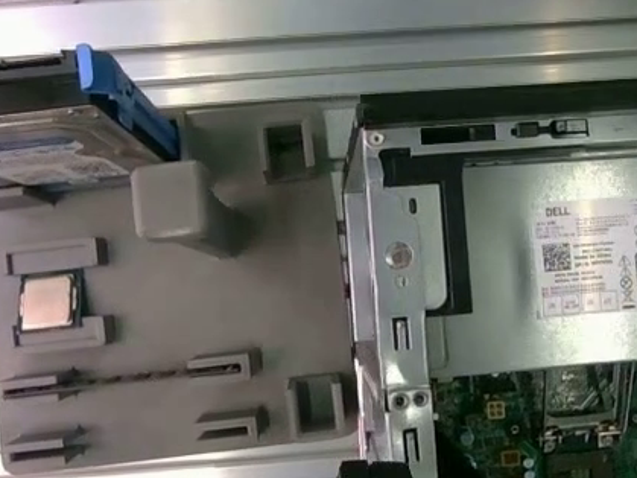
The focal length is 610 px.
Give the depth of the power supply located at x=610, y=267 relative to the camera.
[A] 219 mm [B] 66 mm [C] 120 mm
[A]
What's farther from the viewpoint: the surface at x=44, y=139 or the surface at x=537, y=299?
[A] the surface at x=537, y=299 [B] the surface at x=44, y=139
[B]
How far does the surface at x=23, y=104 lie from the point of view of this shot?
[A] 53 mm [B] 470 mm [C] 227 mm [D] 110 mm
[C]
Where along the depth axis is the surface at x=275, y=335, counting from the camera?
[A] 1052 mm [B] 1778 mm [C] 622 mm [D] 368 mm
[D]
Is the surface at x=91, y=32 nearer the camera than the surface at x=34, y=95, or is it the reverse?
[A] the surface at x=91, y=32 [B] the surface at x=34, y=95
[B]
